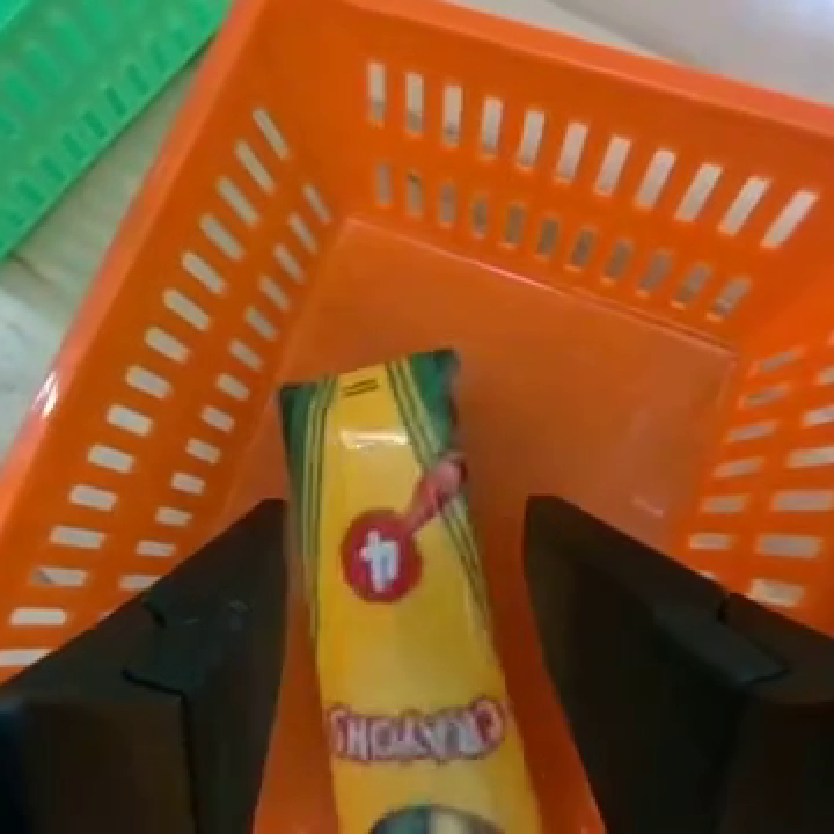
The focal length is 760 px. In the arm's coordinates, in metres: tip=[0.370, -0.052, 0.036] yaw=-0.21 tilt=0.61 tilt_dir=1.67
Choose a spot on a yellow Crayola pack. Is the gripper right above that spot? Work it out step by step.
Yellow Crayola pack: pixel (381, 670)
Going straight down, the gripper lands at: (429, 544)
Gap right in the picture ~ -0.007 m
Gap up in the picture ~ -0.019 m
Picture right, in the arm's axes = (cos(yaw), sin(yaw)) = (cos(-0.21), sin(-0.21)) = (0.978, -0.208)
Picture up, in the arm's axes = (-sin(yaw), cos(yaw)) = (0.208, 0.978)
Move = gap right * picture right + gap up * picture up = -0.007 * (0.978, -0.208) + (-0.019) * (0.208, 0.978) = (-0.011, -0.017) m
New position = tip + move = (0.370, -0.052) + (-0.011, -0.017) = (0.359, -0.069) m
Distance to move = sqrt((-0.011)**2 + (-0.017)**2) = 0.02025 m
Lined up (within 0.02 m)? 0.02025 >= 0.02, so no
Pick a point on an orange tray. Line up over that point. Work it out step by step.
Orange tray: pixel (689, 251)
Going straight down, the gripper lands at: (429, 544)
Gap right in the picture ~ 0.044 m
Gap up in the picture ~ 0.050 m
Picture right, in the arm's axes = (cos(yaw), sin(yaw)) = (cos(-0.21), sin(-0.21)) = (0.978, -0.208)
Picture up, in the arm's axes = (-sin(yaw), cos(yaw)) = (0.208, 0.978)
Move = gap right * picture right + gap up * picture up = 0.044 * (0.978, -0.208) + 0.050 * (0.208, 0.978) = (0.053, 0.040) m
New position = tip + move = (0.370, -0.052) + (0.053, 0.040) = (0.423, -0.012) m
Distance to move = sqrt(0.053**2 + 0.040**2) = 0.066 m
Lined up before moving (within 0.02 m)? 0.066 >= 0.02, so no
